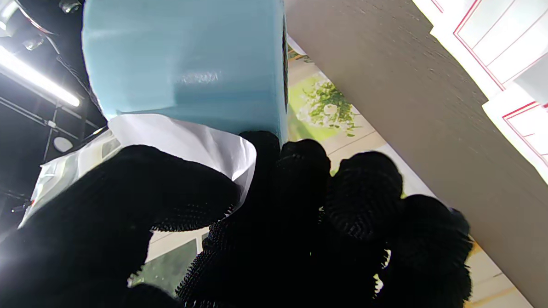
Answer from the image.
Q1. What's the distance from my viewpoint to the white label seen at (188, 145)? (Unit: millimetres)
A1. It's about 102 millimetres away.

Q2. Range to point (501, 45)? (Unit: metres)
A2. 0.164 metres, roughly.

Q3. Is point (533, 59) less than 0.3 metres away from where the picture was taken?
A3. yes

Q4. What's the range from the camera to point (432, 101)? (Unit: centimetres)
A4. 27.7 centimetres, roughly.

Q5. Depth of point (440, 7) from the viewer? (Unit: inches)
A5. 7.6 inches.

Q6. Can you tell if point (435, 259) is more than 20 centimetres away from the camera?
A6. no

